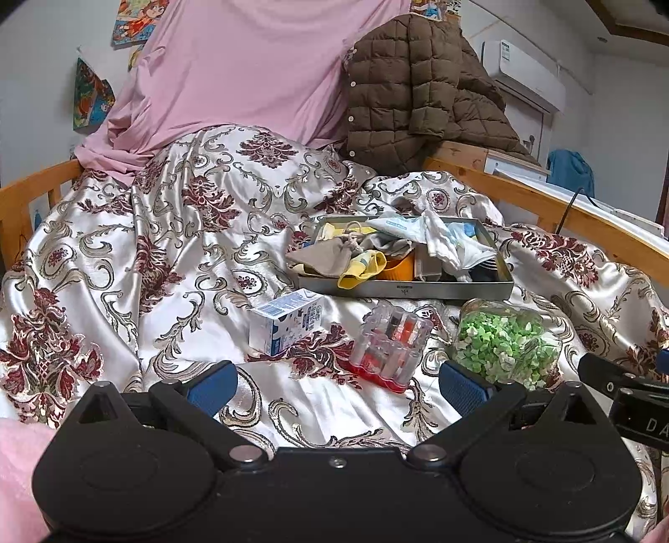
Operator: What distance separates the bed at <126, 259> from the camera? Use meters.
Robot: 0.383m.
Operator: distance from camera to the orange bowl at <397, 270>? Use meters.
Robot: 0.488m.
Operator: Judge whether pixel <293, 436> lies more than 0.54m away from the camera. True or false?
Robot: False.
Operator: How far does pixel <287, 265> lie from the point of view of this shot? Use meters.
Robot: 0.565m.
Operator: Pixel <281, 292> or pixel <80, 184>: which one is nearer the camera?
Robot: Pixel <281, 292>.
